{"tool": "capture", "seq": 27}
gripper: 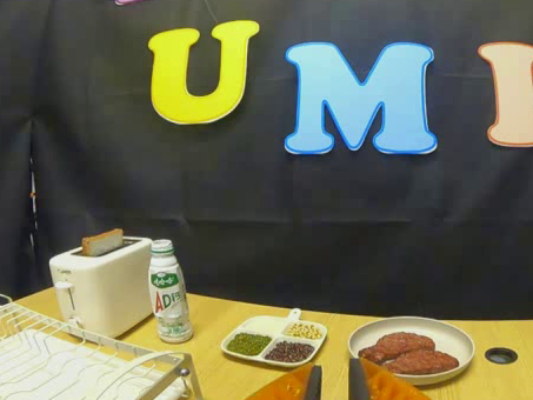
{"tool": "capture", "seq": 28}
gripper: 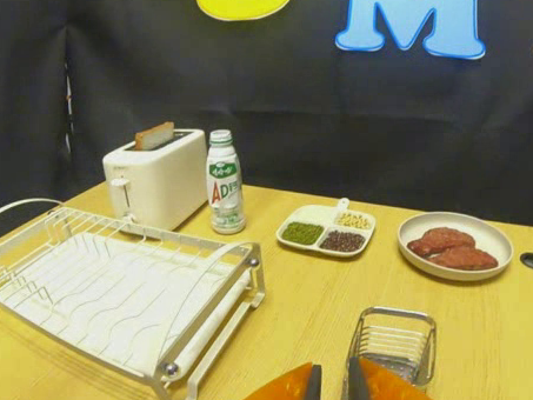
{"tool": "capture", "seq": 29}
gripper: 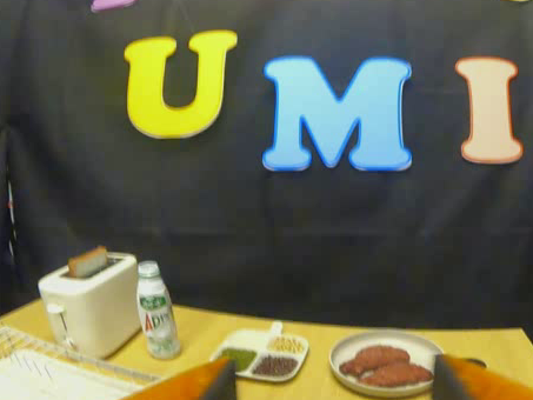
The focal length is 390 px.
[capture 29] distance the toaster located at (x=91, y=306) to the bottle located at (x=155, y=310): 0.115 m
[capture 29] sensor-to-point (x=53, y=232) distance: 0.989 m
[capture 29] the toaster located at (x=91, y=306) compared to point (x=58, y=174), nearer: the toaster located at (x=91, y=306)
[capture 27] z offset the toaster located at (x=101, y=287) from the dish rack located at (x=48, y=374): 0.119 m
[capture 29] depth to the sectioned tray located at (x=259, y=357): 0.619 m
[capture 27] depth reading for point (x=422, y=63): 0.785 m
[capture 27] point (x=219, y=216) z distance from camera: 0.931 m
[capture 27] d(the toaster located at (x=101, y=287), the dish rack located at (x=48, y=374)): 0.193 m
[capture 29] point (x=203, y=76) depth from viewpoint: 0.899 m
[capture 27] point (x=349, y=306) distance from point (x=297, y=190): 0.339 m
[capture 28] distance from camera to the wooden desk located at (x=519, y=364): 0.329 m
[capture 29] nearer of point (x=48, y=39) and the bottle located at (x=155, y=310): the bottle located at (x=155, y=310)
